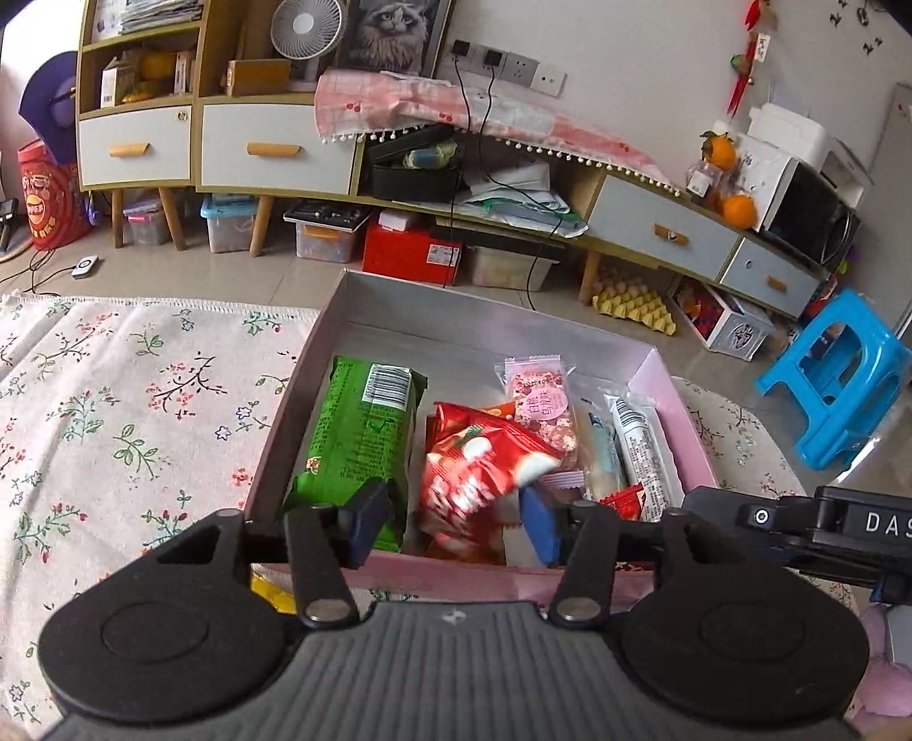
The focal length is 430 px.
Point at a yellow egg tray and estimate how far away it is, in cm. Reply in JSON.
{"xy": [633, 300], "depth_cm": 116.7}
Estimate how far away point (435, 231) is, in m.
0.928
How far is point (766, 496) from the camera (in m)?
0.290
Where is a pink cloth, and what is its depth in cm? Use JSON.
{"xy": [432, 108], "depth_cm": 73.7}
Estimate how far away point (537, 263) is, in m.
1.030
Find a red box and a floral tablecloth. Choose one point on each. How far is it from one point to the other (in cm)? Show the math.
Red box: at (412, 251), depth ≈ 95.2 cm
Floral tablecloth: at (131, 432), depth ≈ 19.4 cm
Difference in the image plane ≈ 35.6 cm
Depth difference = 95.2 - 19.4 = 75.8 cm
Straight-line distance = sqrt(difference in the image plane^2 + depth difference^2) = sqrt(35.6^2 + 75.8^2) = 83.7 cm
